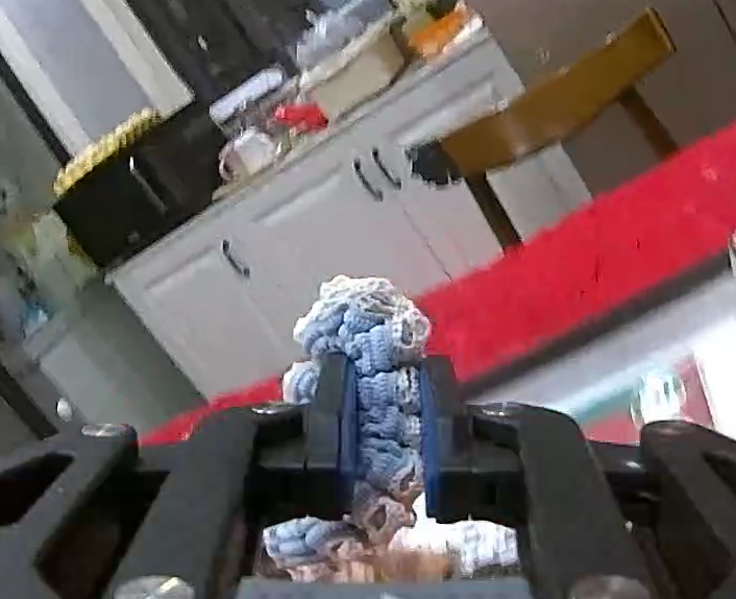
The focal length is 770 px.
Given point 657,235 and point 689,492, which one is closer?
point 689,492

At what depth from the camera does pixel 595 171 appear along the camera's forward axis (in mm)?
1475

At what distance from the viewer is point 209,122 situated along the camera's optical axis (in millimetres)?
2269

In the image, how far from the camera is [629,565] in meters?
0.064

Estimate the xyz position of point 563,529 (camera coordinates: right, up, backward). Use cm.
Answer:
(1.8, -2.2, -7.0)

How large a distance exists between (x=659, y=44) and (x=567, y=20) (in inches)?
14.00

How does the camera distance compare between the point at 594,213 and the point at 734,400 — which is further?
the point at 594,213

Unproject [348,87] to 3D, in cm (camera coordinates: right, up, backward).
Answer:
(-5.0, 53.6, -192.3)

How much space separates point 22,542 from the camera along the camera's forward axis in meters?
0.065

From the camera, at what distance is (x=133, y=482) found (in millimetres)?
89

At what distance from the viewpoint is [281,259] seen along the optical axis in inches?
81.86

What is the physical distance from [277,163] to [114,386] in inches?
35.24

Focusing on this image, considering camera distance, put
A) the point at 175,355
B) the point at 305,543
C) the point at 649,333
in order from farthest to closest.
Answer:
the point at 175,355, the point at 649,333, the point at 305,543

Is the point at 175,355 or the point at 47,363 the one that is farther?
the point at 175,355

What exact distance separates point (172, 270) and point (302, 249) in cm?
41.4

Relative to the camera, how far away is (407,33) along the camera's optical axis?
6.415ft

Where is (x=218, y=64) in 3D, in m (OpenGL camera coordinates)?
(-0.486, 0.747, -2.389)

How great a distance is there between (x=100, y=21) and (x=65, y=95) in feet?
1.014

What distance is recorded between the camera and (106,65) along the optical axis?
7.780ft

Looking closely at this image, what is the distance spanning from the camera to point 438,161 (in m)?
1.226

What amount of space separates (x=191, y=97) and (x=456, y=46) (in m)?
1.007

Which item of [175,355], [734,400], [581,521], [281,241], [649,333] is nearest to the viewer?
[581,521]

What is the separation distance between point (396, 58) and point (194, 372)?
1.130m
